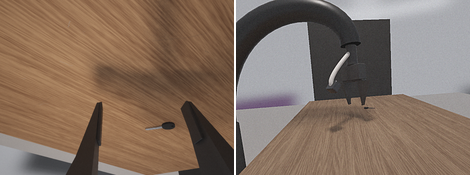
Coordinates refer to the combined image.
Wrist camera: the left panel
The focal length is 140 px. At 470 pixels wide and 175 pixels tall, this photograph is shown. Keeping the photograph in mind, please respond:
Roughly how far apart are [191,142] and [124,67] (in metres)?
0.238

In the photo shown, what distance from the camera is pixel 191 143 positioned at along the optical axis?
286 mm

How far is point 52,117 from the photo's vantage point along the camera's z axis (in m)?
0.251

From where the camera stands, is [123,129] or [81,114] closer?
[81,114]

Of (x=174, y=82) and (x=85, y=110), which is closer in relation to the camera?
(x=174, y=82)

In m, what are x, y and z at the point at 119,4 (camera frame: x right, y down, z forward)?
(0.002, -0.066, 0.108)

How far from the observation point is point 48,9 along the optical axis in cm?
11.5

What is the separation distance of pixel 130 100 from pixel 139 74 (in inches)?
2.02

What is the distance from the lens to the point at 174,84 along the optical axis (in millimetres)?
166

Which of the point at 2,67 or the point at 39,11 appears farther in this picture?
the point at 2,67

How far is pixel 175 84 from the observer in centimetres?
16.7

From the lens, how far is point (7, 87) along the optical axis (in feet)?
0.644

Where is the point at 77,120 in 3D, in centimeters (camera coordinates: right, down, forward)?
(-7.3, 6.2, 25.3)

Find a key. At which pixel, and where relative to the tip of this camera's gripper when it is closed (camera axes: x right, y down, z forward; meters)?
[163,126], offset (0.059, 0.053, 0.121)

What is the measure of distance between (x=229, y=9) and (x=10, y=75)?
0.241 m

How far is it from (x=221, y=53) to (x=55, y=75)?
18.4cm

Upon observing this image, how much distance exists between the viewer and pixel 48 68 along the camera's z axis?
164 mm

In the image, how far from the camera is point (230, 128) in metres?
0.230
